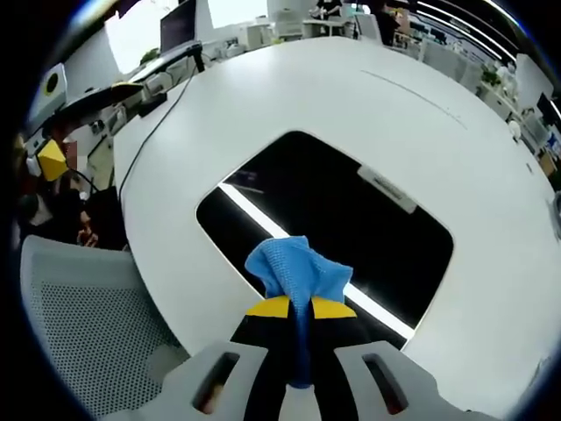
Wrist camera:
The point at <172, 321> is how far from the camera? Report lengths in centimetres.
approx. 12.3 cm
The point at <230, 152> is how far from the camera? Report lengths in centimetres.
approx. 20.9 cm
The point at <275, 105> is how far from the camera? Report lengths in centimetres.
approx. 25.5 cm
